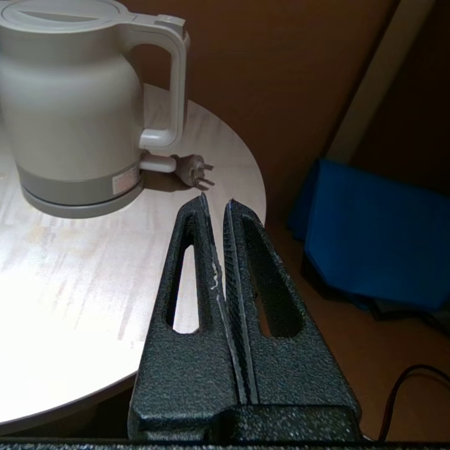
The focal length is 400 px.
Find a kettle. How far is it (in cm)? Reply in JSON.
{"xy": [69, 89], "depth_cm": 33.4}
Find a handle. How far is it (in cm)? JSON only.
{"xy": [158, 30], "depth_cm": 33.4}
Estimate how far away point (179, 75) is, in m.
0.355
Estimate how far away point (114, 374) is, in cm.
30.3
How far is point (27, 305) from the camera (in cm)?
34.8
